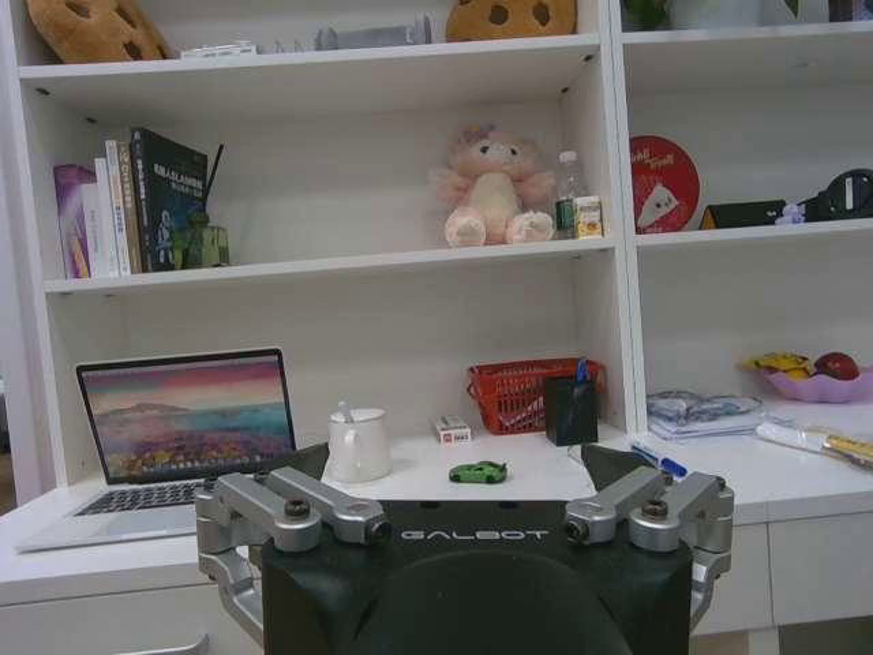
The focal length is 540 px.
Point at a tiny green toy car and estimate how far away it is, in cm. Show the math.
Position in the image: (486, 471)
Endpoints: (449, 472), (506, 472)
Span in pixels = 506 - 449 = 57 px
Actual span ~ 8.1 cm
Depth = focal length * actual span / span in pixels = 540 * 8.1 / 57 = 76.7 cm
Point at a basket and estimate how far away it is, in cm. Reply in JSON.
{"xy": [508, 389], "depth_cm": 99.0}
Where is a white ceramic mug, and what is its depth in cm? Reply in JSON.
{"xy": [359, 444], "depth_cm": 79.3}
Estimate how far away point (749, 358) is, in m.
1.203
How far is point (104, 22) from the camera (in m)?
0.894
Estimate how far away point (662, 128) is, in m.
1.165
